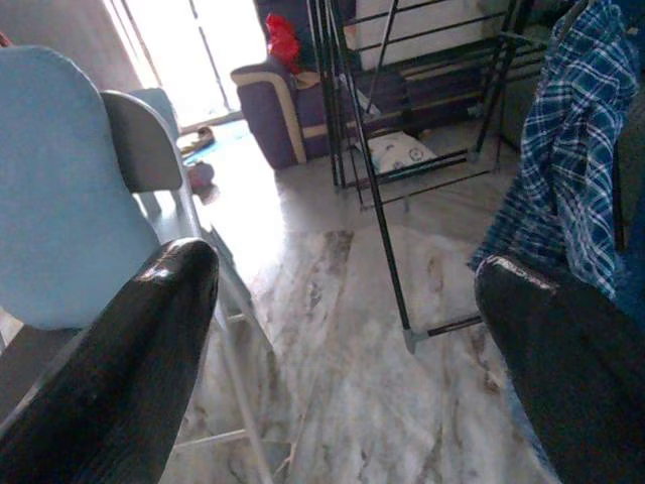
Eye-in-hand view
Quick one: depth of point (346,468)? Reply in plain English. Measured from the camera, point (346,468) is 80.4 centimetres away.
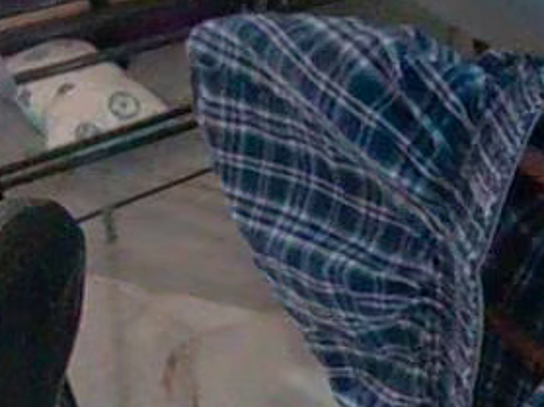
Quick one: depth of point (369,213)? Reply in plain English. Measured from the camera, point (369,213) is 28.8 centimetres away.
